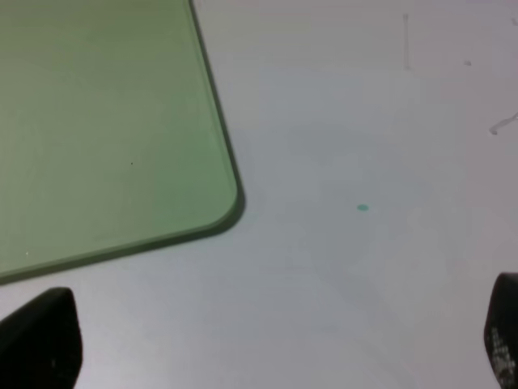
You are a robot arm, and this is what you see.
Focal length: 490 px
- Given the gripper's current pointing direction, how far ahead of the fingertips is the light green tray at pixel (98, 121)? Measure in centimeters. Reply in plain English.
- 35.8 cm from the fingertips.
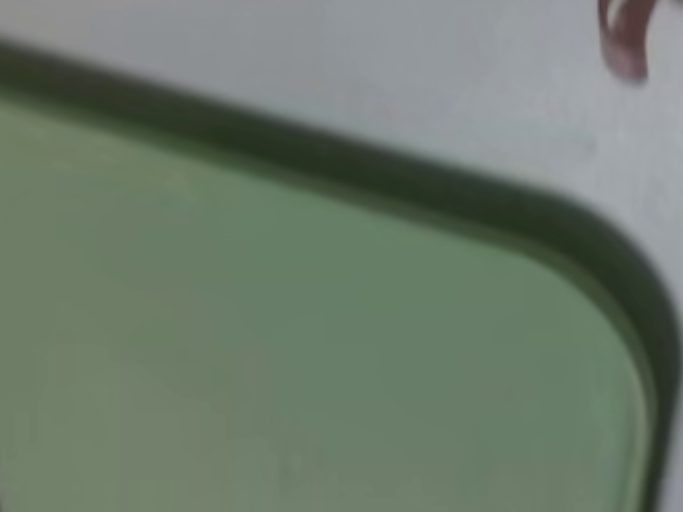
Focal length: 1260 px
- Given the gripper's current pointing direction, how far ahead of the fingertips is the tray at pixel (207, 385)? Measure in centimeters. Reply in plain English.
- 16.8 cm from the fingertips.
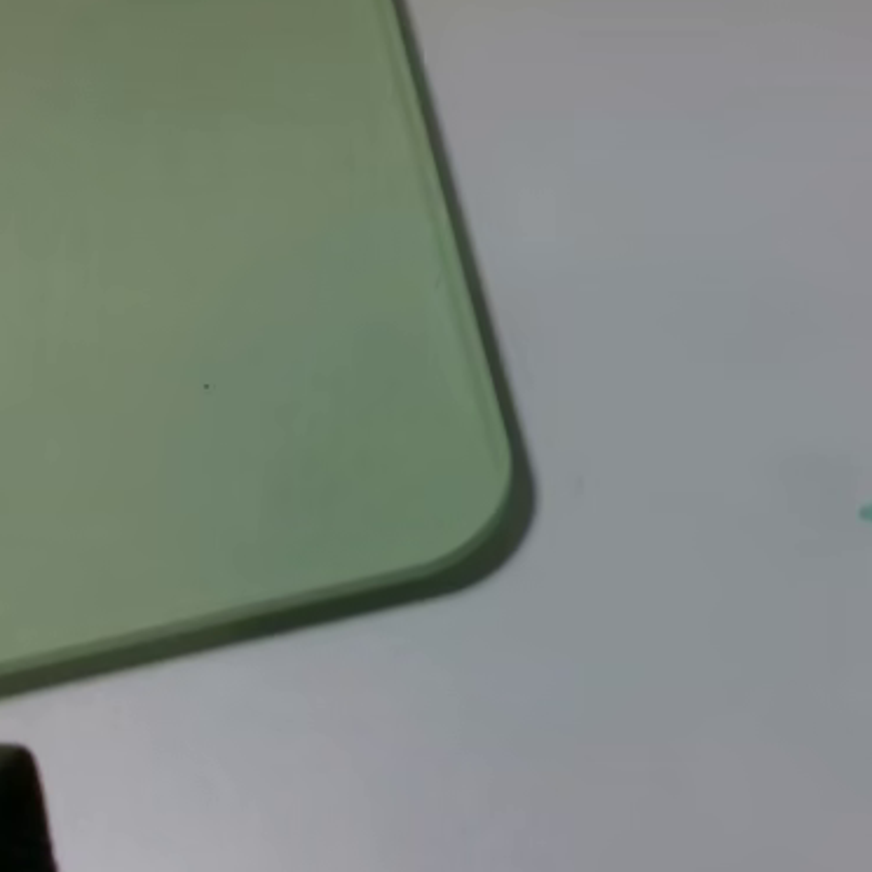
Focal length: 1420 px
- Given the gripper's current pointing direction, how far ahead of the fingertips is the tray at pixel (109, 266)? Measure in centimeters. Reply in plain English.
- 35.8 cm from the fingertips.
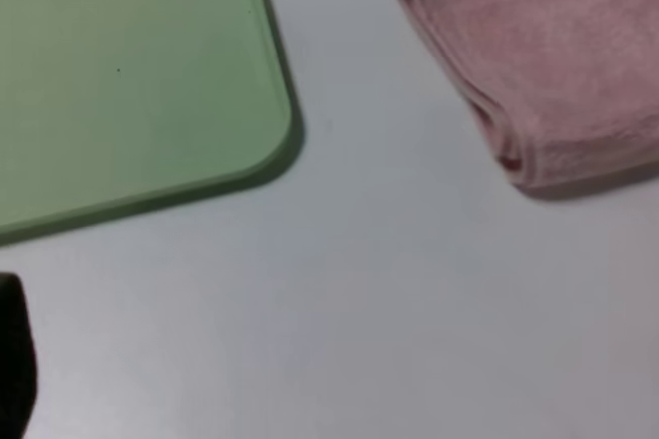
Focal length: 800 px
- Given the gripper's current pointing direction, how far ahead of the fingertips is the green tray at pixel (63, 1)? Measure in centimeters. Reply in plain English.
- 35.9 cm from the fingertips.
